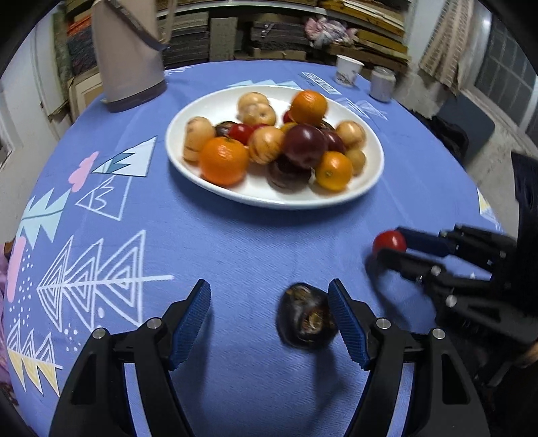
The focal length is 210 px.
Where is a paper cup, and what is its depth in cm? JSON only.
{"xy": [348, 67], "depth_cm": 38.8}
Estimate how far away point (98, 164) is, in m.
0.216
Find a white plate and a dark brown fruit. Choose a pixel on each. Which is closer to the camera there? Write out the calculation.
White plate: pixel (217, 107), depth ~ 26.1 cm
Dark brown fruit: pixel (284, 175), depth ~ 18.1 cm
Compare the depths: 18.1 < 26.1
Closer to the camera: dark brown fruit
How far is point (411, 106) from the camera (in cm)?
119.4
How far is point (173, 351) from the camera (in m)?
0.063
